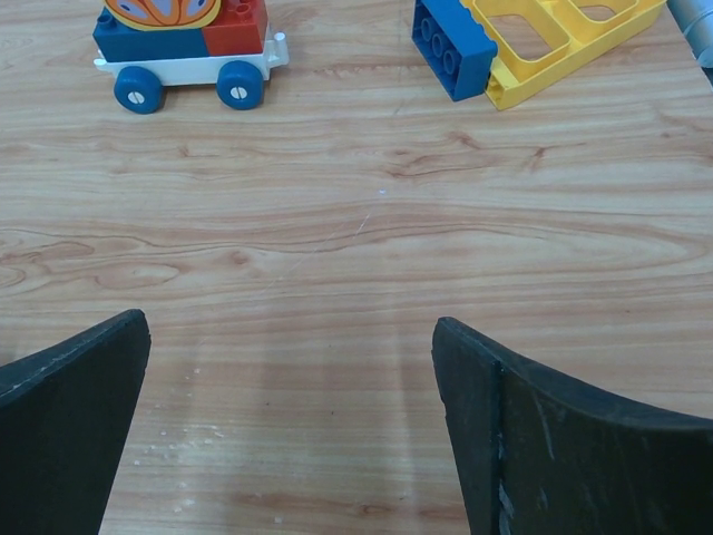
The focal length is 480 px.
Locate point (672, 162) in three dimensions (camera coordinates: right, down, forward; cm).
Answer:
(16.3, -5.5, 26.4)

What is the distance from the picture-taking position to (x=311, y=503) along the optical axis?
185 mm

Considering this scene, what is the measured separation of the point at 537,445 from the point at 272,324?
0.154 m

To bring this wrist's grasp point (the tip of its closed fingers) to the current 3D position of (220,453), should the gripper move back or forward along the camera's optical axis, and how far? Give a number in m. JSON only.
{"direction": "forward", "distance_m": 0.046}

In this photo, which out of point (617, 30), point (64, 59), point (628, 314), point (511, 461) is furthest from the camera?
point (64, 59)

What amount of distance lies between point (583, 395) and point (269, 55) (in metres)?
0.260

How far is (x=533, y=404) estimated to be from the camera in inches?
3.37

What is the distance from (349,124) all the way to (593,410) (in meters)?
0.234

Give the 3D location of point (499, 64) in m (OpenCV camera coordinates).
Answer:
(0.080, -0.114, 0.276)

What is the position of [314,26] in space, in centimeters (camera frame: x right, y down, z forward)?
(-2.9, -16.5, 32.4)

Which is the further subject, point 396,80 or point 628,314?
point 396,80

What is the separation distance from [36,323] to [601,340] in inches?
10.38

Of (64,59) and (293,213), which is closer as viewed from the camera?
(293,213)

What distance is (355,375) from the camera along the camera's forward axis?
0.210m

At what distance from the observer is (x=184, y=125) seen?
283 millimetres

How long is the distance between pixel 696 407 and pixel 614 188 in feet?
0.358

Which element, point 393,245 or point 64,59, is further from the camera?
point 64,59

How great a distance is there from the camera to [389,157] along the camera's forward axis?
0.879 ft

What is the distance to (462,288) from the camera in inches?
9.04

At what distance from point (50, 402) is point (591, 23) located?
1.074 ft

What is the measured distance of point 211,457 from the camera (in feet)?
0.633

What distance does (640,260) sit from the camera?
0.775ft

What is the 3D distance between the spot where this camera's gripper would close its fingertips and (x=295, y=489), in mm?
81

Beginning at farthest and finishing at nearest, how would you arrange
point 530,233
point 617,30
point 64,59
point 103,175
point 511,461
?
point 64,59
point 617,30
point 103,175
point 530,233
point 511,461

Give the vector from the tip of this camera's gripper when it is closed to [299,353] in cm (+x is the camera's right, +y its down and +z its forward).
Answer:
(-0.5, 2.2, 6.6)

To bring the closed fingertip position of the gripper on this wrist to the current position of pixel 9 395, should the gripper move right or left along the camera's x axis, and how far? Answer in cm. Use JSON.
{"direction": "left", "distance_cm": 4.0}

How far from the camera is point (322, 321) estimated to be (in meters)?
0.222
